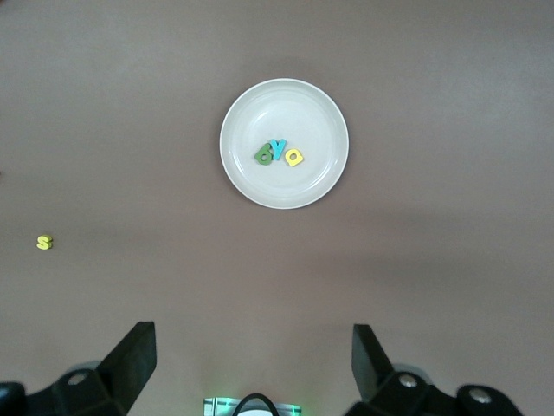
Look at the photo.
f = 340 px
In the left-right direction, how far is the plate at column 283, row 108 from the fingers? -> 0.021 meters to the right.
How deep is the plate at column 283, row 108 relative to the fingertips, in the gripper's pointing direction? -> About 0.379 meters.
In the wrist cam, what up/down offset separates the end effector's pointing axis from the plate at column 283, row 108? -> 0.173 meters up.
